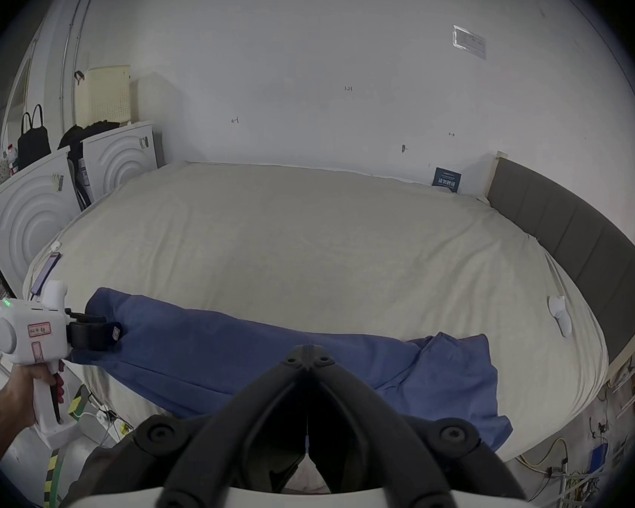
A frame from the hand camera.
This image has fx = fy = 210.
> how far away is the spot at (124, 210) from the camera in this shot
54.7 cm
> From where this photo was taken, how far away is the spot at (124, 211)?
54.7 cm
> Which sits in front relative to the camera, the spot at (409, 202) or the spot at (233, 262)?
The spot at (233, 262)
> What depth would a depth sensor at the camera report for the spot at (439, 92)?
81.6 cm
> Taking depth into account, what's the distance between the spot at (124, 211) and the spot at (233, 262)?
57.6 cm
> Along the viewing direction, how far away is the spot at (309, 81)?
89.5 cm
> what depth is the spot at (374, 95) at
90.2 cm
> Distance, the spot at (409, 202) to the spot at (439, 92)?
75.4 cm
